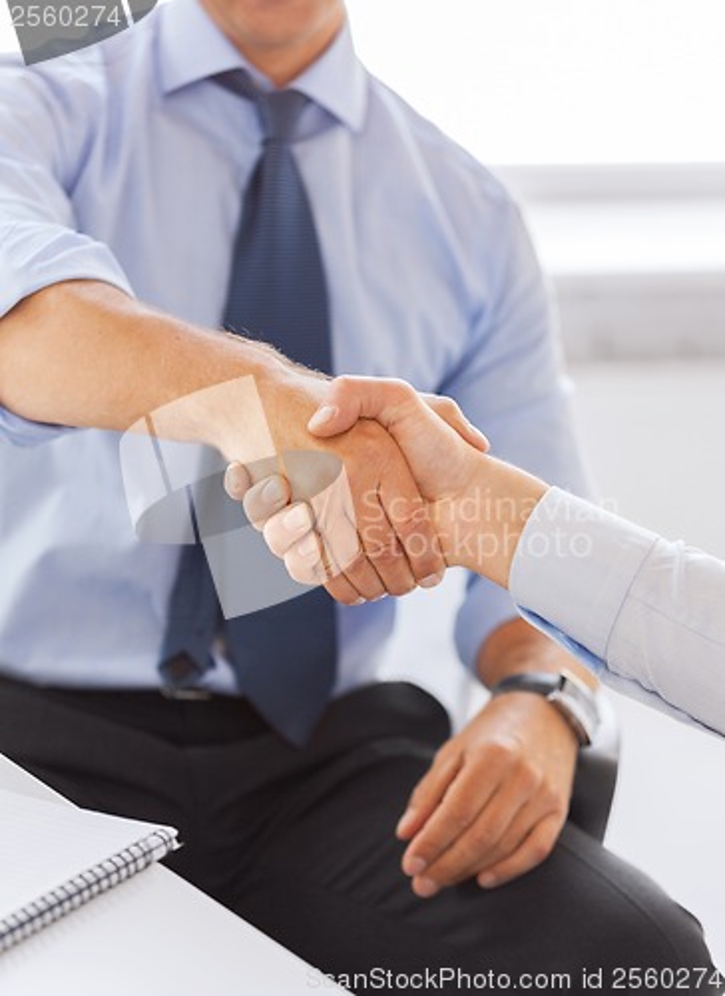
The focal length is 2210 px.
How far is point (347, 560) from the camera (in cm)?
128.4
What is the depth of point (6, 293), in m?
1.309
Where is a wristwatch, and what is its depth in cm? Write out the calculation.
Location: (560, 698)
Endpoints: (508, 676), (600, 720)
Size in the image = √((600 - 508)² + (720 - 676)²) = 102 px
Physical size ≈ 7.1 cm
Distance = focal length × physical size / size in the image = 2210 × 7.1 / 102 = 153.8 cm
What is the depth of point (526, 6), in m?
1.883
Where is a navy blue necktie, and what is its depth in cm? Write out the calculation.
Location: (293, 327)
Endpoints: (263, 716), (281, 94)
Size in the image = √((281 - 263)² + (716 - 94)²) = 622 px
Physical size ≈ 41.9 cm
Distance = focal length × physical size / size in the image = 2210 × 41.9 / 622 = 148.9 cm
